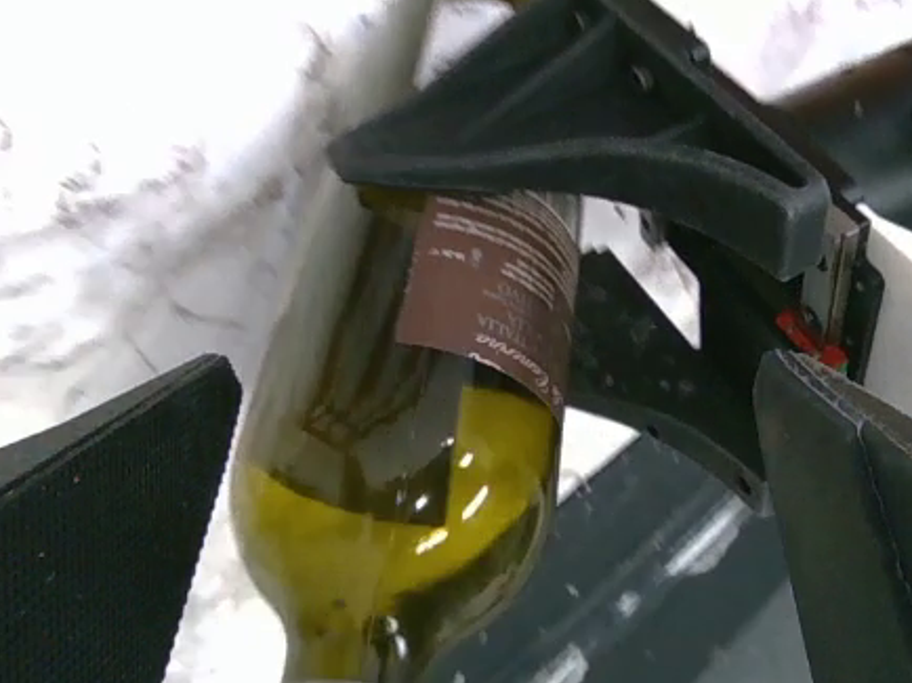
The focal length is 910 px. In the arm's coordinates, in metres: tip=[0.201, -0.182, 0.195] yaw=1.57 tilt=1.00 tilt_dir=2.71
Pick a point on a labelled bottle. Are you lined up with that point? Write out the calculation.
Labelled bottle: pixel (396, 457)
Going straight down, the gripper lands at: (214, 312)
Error right in the picture ≈ -0.001 m
Error up in the picture ≈ -0.021 m
Picture right, in the arm's axes = (cos(yaw), sin(yaw)) = (cos(1.57), sin(1.57)) = (0.001, 1.000)
Picture up, in the arm's axes = (-sin(yaw), cos(yaw)) = (-1.000, 0.001)
Move = error right × picture right + error up × picture up = -0.001 × (0.001, 1.000) + (-0.021) × (-1.000, 0.001) = (0.021, -0.001) m
Target = tip + move = (0.201, -0.182) + (0.021, -0.001) = (0.222, -0.183) m
Distance to move = √(0.021² + (-0.001)²) = 0.021 m
Lined up (within 0.02 m)? 0.021 ≥ 0.02, so no
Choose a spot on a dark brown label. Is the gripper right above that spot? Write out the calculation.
Dark brown label: pixel (494, 246)
Going straight down, the gripper lands at: (214, 312)
Error right in the picture ≈ 0.031 m
Error up in the picture ≈ 0.021 m
Picture right, in the arm's axes = (cos(yaw), sin(yaw)) = (cos(1.57), sin(1.57)) = (0.001, 1.000)
Picture up, in the arm's axes = (-sin(yaw), cos(yaw)) = (-1.000, 0.001)
Move = error right × picture right + error up × picture up = 0.031 × (0.001, 1.000) + 0.021 × (-1.000, 0.001) = (-0.021, 0.031) m
Target = tip + move = (0.201, -0.182) + (-0.021, 0.031) = (0.180, -0.151) m
Distance to move = √((-0.021)² + 0.031²) = 0.037 m
Lined up (within 0.02 m)? 0.037 ≥ 0.02, so no
